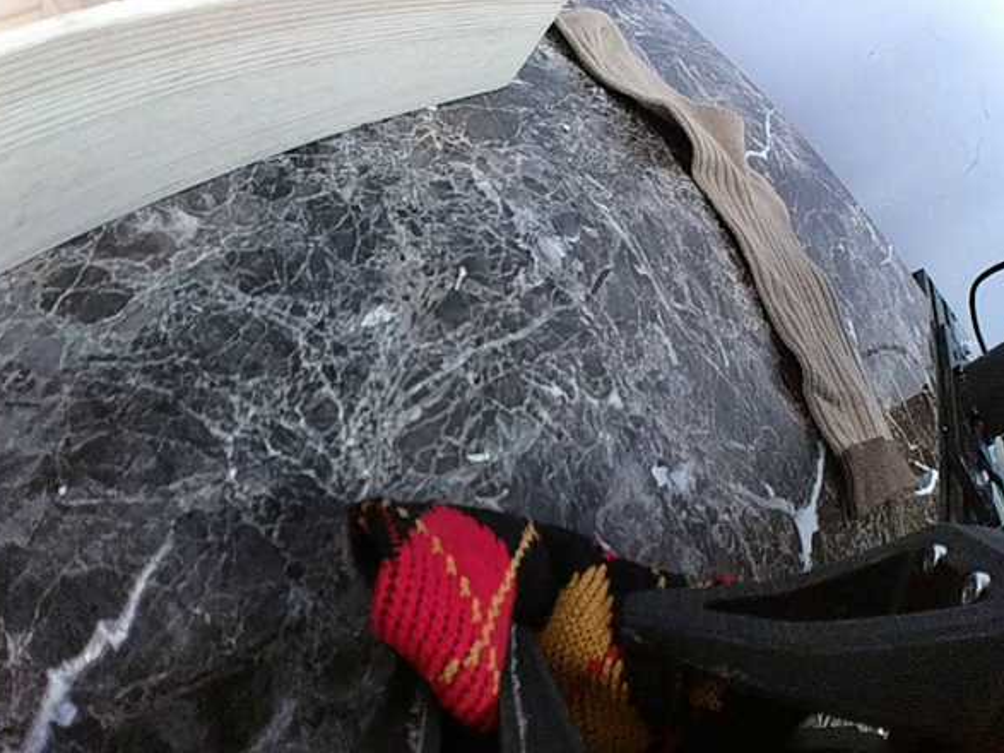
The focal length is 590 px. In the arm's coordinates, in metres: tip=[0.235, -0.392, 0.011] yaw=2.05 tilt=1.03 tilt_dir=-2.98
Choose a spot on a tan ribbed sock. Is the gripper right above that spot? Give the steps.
Tan ribbed sock: pixel (796, 290)
Spot straight below the gripper: (434, 655)
Offset right in the image ≈ 0.192 m
Offset up in the image ≈ 0.150 m
Image right, in the arm's axes = (cos(yaw), sin(yaw)) = (cos(2.05), sin(2.05)) = (-0.461, 0.887)
Image up, in the arm's axes = (-sin(yaw), cos(yaw)) = (-0.887, -0.461)
Move = offset right × image right + offset up × image up = 0.192 × (-0.461, 0.887) + 0.150 × (-0.887, -0.461) = (-0.222, 0.101) m
Goal = tip + move = (0.235, -0.392) + (-0.222, 0.101) = (0.013, -0.291) m
Length of the move = √((-0.222)² + 0.101²) = 0.244 m
Lined up (within 0.02 m)? 0.244 ≥ 0.02, so no
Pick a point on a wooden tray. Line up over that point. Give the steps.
Wooden tray: pixel (106, 69)
Spot straight below the gripper: (434, 655)
Offset right in the image ≈ -0.082 m
Offset up in the image ≈ 0.082 m
Image right, in the arm's axes = (cos(yaw), sin(yaw)) = (cos(2.05), sin(2.05)) = (-0.461, 0.887)
Image up, in the arm's axes = (-sin(yaw), cos(yaw)) = (-0.887, -0.461)
Move = offset right × image right + offset up × image up = -0.082 × (-0.461, 0.887) + 0.082 × (-0.887, -0.461) = (-0.035, -0.111) m
Goal = tip + move = (0.235, -0.392) + (-0.035, -0.111) = (0.200, -0.503) m
Length of the move = √((-0.035)² + (-0.111)²) = 0.116 m
Already lined up (within 0.02 m)? 0.116 ≥ 0.02, so no
